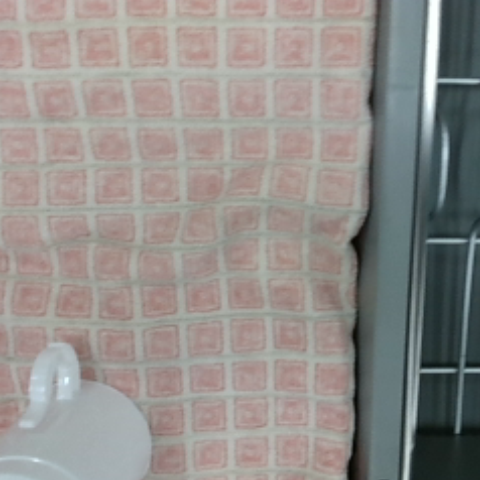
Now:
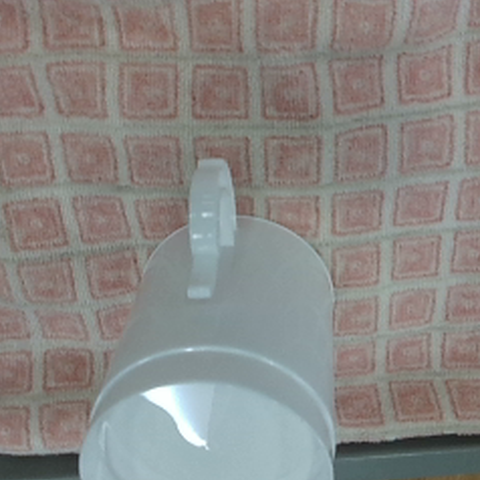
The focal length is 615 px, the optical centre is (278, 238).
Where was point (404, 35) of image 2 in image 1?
[182, 273]
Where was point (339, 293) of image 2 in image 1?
[155, 439]
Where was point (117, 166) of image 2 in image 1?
[8, 344]
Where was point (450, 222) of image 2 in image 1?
[230, 391]
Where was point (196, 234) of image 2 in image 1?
[33, 389]
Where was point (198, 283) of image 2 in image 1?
[27, 418]
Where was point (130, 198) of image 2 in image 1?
[14, 365]
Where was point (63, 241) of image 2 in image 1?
out of view
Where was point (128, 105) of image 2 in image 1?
[16, 307]
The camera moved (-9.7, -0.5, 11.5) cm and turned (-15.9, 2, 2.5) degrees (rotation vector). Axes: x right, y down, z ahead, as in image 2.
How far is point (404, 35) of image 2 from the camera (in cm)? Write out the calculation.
Match in image 1: (182, 273)
Lens distortion: small
Without the rotation = (182, 273) rotated by (15.9, -2, -2.5) degrees = (155, 105)
Disparity in x = 155 − 404 = -249 px
Pixels from centre = 155 − 278 = -123 px
Depth = (focal length × move right − pixels from centre × move ahead) / disparity = (615 × (-9.7) − (-123) × 11.5) / (-249) = (-5965.5 − (-1414.5)) / (-249) = -4551 / (-249) = 18.3 cm
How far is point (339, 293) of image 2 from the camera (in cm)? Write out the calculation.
Match in image 1: (155, 439)
Lens distortion: small
Without the rotation = (155, 439) rotated by (15.9, -2, -2.5) degrees = (144, 268)
Disparity in x = 144 − 339 = -195 px
Pixels from centre = 144 − 278 = -134 px
Depth = (focal length × move right − pixels from centre × move ahead) / disparity = (615 × (-9.7) − (-134) × 11.5) / (-195) = (-5965.5 − (-1541)) / (-195) = -4424.5 / (-195) = 22.7 cm
